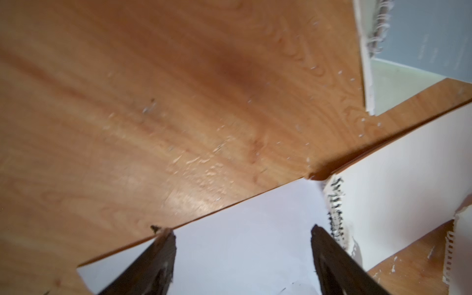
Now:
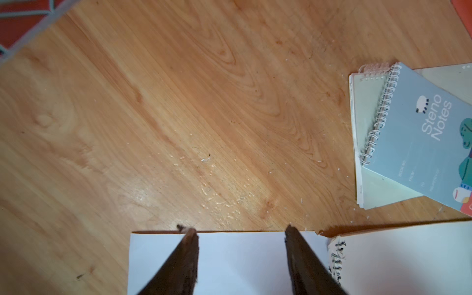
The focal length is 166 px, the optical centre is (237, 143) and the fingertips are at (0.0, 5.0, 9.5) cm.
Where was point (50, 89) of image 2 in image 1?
out of view
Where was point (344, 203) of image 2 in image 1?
[350, 116]
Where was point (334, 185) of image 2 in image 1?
[336, 96]
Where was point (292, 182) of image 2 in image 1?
[281, 106]
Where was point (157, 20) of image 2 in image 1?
out of view
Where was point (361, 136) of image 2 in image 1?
[368, 11]
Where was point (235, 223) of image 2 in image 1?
[219, 179]
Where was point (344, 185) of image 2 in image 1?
[349, 92]
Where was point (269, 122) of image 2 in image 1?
[230, 22]
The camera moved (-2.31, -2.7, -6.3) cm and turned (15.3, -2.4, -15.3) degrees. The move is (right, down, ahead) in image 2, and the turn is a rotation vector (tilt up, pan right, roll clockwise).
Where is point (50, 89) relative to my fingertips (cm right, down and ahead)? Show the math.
Same point in image 1: out of view, so can't triangulate
Depth by eye: about 18.3 cm
Right of the camera: about -20.8 cm
Down from the camera: about -5.6 cm
Offset = (right, down, depth) - fingertips = (-20.8, -5.6, 18.3) - (0.0, 5.0, 9.5) = (-20.8, -10.6, 8.8) cm
Is that point where the fingertips would close? no
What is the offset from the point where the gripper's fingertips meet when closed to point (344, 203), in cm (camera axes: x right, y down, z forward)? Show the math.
Same point in image 1: (350, 116)
Lens distortion: small
Corrected for the turn = (350, 116) rotated by (-15.3, 2.4, 15.3) degrees = (360, 193)
Disparity in x = 360 - 344 = 16 px
Pixels from centre = 360 - 237 = 123 px
Depth = (focal length * move right - pixels from centre * move ahead) / disparity = (166 * (-2.31) - 123 * (-6.3)) / 16 = (-383.46 - (-774.9)) / 16 = 391.44 / 16 = 24.5 cm
Right of the camera: about 15.8 cm
Down from the camera: about 8.4 cm
Offset = (right, down, depth) - fingertips = (15.8, 8.4, 24.5) - (0.0, 5.0, 9.5) = (15.8, 3.4, 15.0) cm
Is that point where the fingertips would close? no
